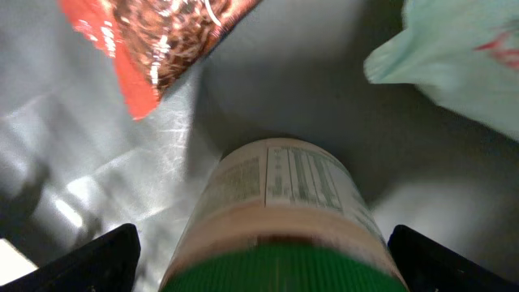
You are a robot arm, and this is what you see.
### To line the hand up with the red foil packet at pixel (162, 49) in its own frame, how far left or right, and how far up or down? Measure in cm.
left by 3 / up by 6

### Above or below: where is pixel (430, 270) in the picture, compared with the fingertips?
below

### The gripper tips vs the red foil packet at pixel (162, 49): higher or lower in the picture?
lower

